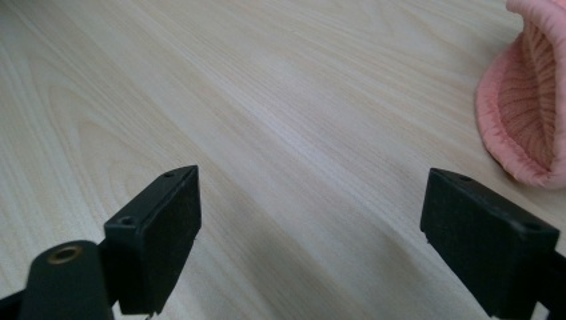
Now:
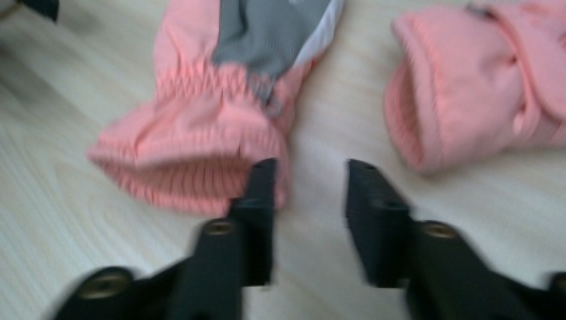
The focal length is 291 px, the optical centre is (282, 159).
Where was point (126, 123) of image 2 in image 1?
moved
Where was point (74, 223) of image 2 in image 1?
[90, 188]
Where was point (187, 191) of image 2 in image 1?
moved
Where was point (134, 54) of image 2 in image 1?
[182, 13]
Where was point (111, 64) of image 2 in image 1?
[156, 21]
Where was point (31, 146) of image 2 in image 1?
[56, 95]
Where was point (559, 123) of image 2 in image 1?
out of view
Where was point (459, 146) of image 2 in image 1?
out of view
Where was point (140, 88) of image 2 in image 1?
[185, 50]
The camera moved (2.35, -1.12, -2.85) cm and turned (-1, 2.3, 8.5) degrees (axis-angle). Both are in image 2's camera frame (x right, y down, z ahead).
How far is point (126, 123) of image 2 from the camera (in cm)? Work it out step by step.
In image 1: it moved, so can't triangulate
Depth ≈ 13.7 cm
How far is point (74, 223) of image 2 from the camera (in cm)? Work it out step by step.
In image 1: (90, 188)
Lens distortion: small
Without the rotation = (90, 188) rotated by (1, -2.3, -8.5) degrees = (80, 213)
Disparity in y = 213 - 223 = -10 px
Pixels from centre = 213 - 159 = 54 px
Depth = (focal length * move down - pixels from centre * move ahead) / disparity = (291 * (-1.12) - 54 * (-2.85)) / (-10) = (-325.92 - (-153.9)) / (-10) = -172.02 / (-10) = 17.2 cm
